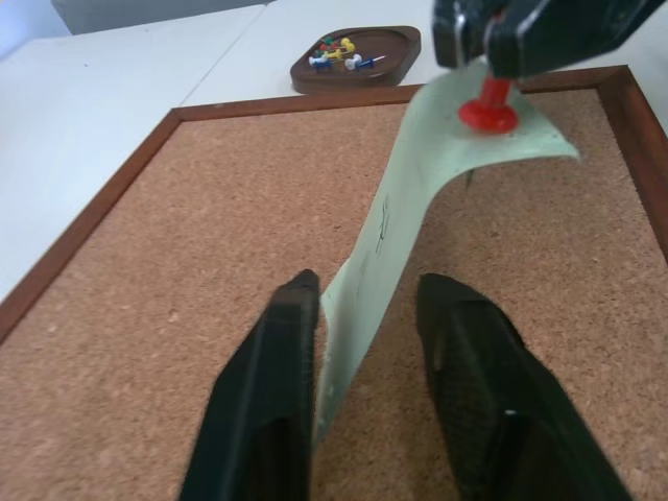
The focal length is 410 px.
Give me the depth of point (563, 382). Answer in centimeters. Roughly 11.8cm.
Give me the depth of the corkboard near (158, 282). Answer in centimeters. Roughly 18.2cm.
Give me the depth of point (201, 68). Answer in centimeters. Roughly 38.2cm.
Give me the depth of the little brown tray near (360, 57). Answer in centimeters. Roughly 30.3cm.
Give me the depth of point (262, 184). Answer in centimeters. Roughly 21.7cm.
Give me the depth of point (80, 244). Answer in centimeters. Roughly 21.4cm.
